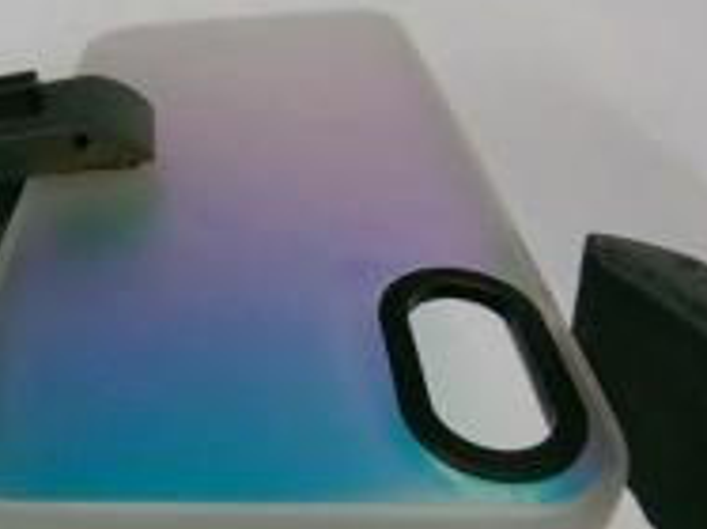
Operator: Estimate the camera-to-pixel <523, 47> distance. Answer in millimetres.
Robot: 297 mm.
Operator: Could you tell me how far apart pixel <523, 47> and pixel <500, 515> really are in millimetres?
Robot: 246 mm.
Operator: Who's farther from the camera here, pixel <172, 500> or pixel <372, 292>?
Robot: Pixel <372, 292>.
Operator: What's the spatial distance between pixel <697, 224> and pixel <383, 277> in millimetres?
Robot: 215 mm.
